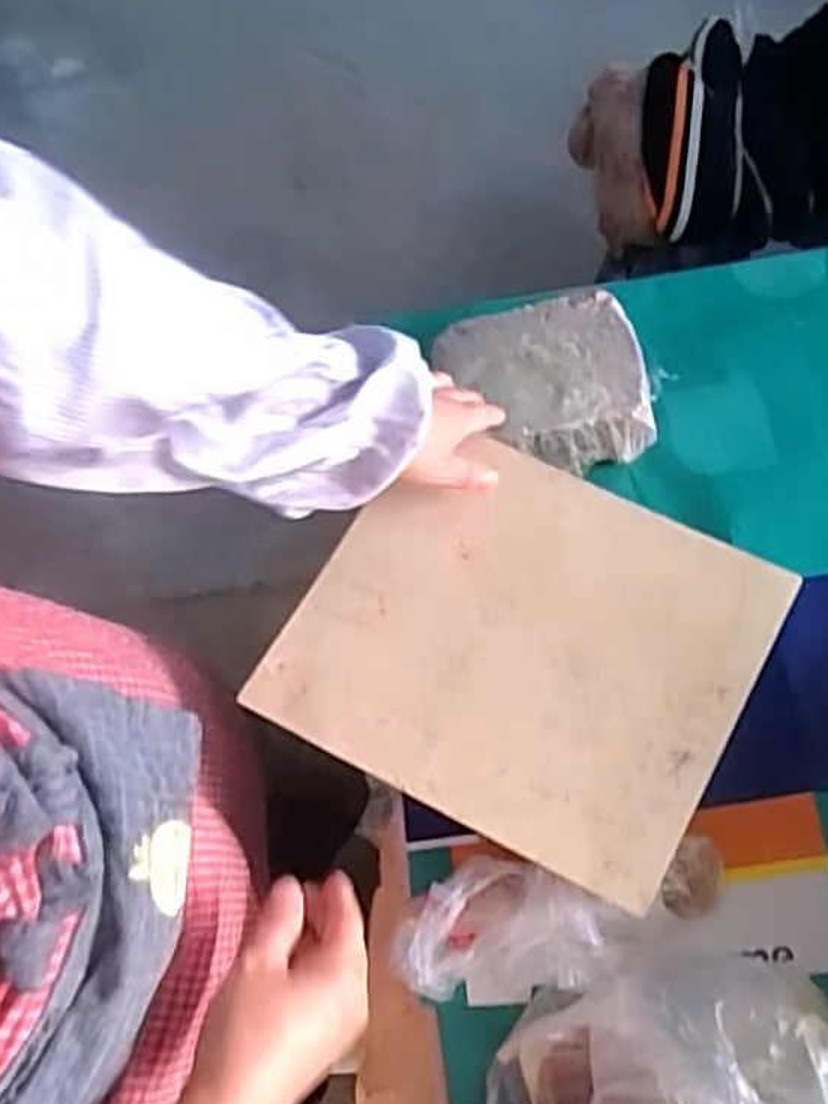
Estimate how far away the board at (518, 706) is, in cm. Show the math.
Edge pixels: (329, 557), (722, 753)
Physical size ≈ 28.0 cm
Size in the image = √((722 - 329)² + (753 - 557)²) = 439 px
Focal length ≈ 890 px
Distance = focal length · physical size / size in the image = 890 · 28.0 / 439 = 56.8 cm
